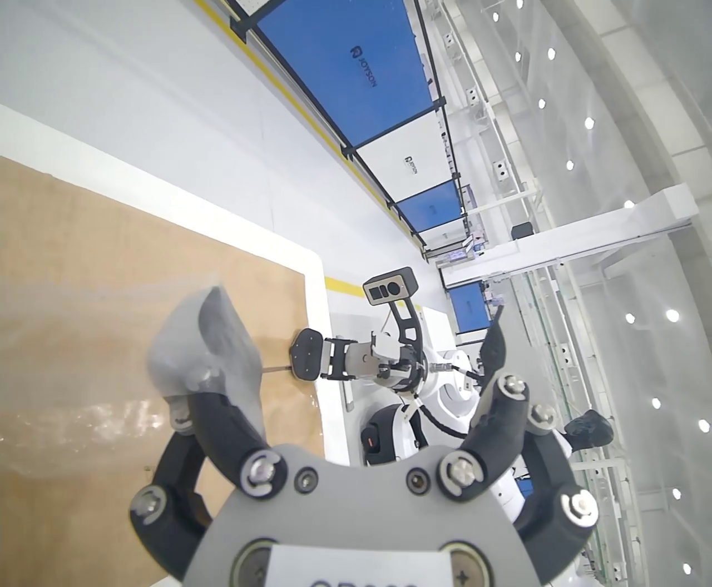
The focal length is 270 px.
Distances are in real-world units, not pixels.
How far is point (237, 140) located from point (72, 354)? 1676 mm
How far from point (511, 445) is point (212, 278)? 238 mm
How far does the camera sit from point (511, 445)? 63 mm
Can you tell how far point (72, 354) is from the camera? 135 mm
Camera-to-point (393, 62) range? 2067 mm
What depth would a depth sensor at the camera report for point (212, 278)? 225 mm
